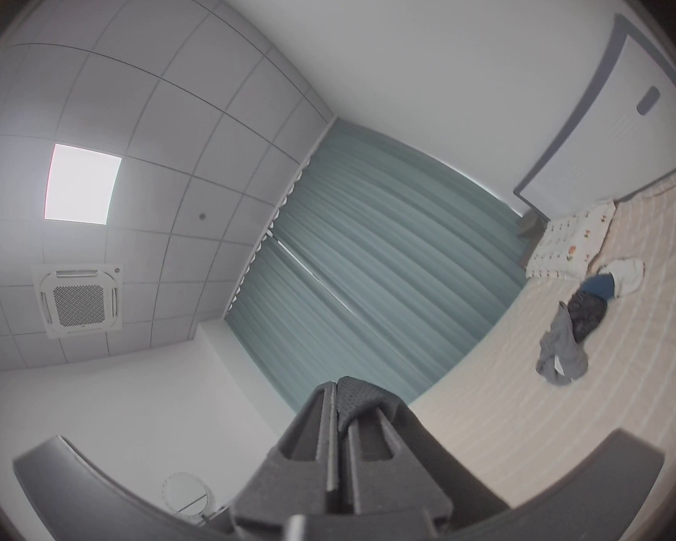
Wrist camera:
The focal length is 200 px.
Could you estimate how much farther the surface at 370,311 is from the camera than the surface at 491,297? 0.47 m
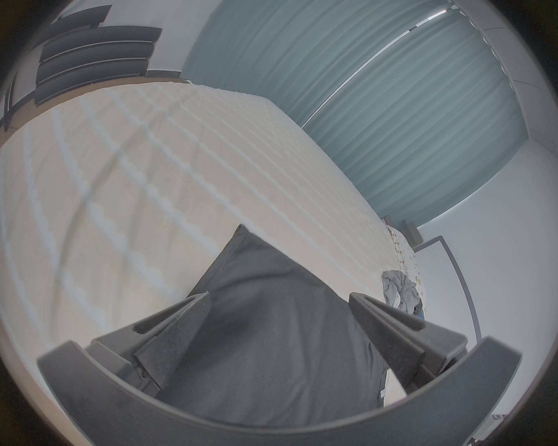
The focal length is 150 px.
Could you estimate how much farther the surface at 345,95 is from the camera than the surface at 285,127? 0.22 m
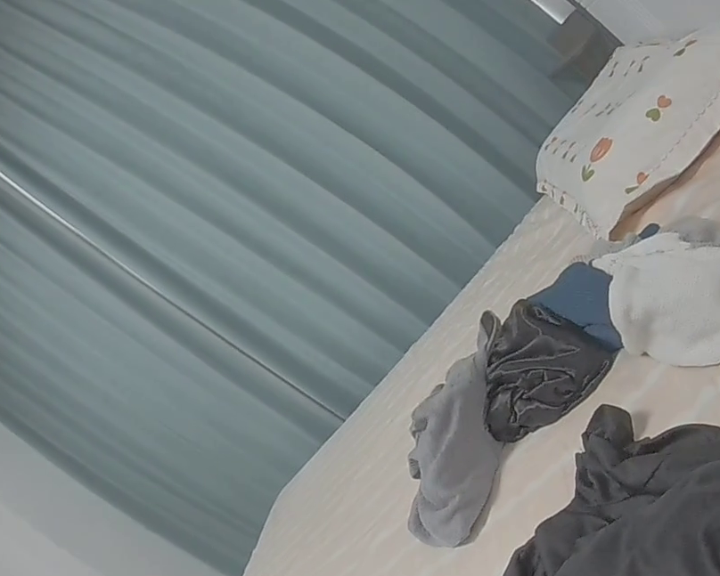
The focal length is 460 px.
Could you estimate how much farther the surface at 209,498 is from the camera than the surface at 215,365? 0.32 m
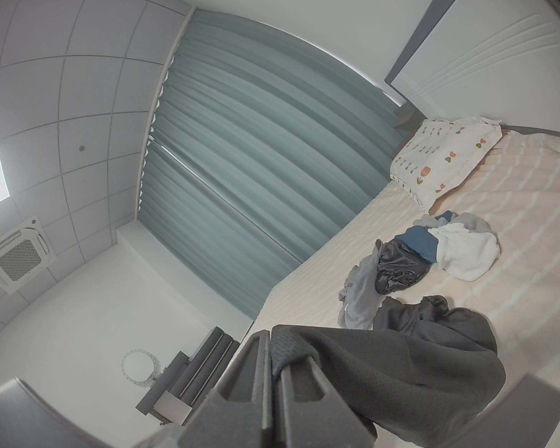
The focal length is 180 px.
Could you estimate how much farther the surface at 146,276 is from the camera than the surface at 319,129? 1.16 m
